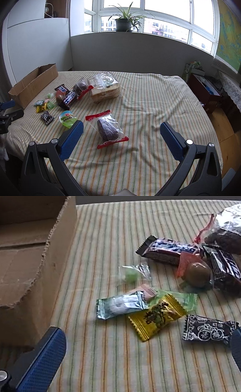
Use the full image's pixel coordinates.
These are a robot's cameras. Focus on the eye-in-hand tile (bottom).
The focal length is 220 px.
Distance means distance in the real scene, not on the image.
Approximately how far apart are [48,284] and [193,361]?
14.2cm

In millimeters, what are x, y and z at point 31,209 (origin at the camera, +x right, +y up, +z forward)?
(-156, 138, 342)

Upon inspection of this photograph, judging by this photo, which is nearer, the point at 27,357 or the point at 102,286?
the point at 27,357

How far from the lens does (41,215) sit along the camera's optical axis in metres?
0.349

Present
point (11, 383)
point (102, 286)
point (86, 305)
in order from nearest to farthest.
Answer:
point (11, 383) → point (86, 305) → point (102, 286)

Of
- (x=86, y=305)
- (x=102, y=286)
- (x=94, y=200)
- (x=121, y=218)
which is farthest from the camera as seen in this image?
(x=94, y=200)

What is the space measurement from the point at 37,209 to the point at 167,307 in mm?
278

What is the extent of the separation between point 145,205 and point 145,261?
159 millimetres

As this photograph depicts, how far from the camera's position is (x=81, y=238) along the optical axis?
0.309 m

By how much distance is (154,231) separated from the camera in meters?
0.310

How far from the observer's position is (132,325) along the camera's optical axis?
0.665 feet

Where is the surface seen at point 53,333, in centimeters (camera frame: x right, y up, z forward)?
(-3.3, -1.9, 10.4)

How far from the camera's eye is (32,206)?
340 mm

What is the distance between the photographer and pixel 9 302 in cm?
22.2

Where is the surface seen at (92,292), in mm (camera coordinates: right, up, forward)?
(-29, 1, 236)

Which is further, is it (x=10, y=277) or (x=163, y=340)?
(x=10, y=277)

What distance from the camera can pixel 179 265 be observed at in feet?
0.753

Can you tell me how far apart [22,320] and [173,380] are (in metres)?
0.122

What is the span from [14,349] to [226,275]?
0.221m

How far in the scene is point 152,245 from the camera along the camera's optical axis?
262 millimetres

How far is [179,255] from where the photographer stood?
0.246 metres

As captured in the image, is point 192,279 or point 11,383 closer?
point 11,383

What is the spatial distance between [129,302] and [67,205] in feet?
0.471
